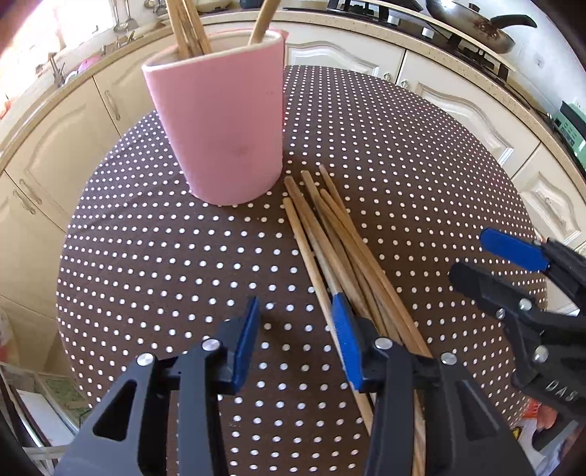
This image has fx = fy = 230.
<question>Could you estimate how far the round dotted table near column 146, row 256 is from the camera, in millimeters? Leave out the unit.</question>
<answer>137</answer>
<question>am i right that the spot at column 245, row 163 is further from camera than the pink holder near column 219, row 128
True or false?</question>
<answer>True</answer>
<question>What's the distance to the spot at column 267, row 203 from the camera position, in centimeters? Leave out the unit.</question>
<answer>15.8</answer>
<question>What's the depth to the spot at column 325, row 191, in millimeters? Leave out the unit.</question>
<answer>159</answer>
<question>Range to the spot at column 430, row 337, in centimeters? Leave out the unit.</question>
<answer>12.2</answer>
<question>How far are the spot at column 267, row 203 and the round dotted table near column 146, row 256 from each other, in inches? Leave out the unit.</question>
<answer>3.8</answer>
